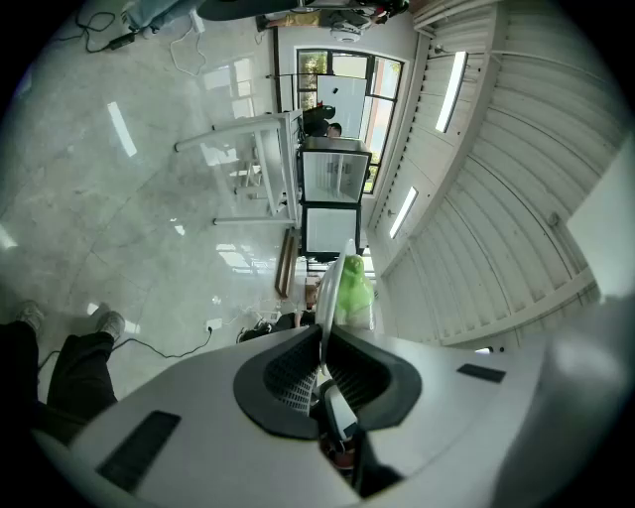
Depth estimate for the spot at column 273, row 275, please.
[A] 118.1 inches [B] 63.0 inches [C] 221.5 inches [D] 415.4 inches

A

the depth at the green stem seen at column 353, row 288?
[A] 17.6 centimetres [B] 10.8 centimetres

B

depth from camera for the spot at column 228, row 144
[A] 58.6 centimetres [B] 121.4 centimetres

B

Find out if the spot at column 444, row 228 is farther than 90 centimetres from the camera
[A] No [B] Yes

B

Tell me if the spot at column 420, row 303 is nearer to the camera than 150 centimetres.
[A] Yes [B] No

B

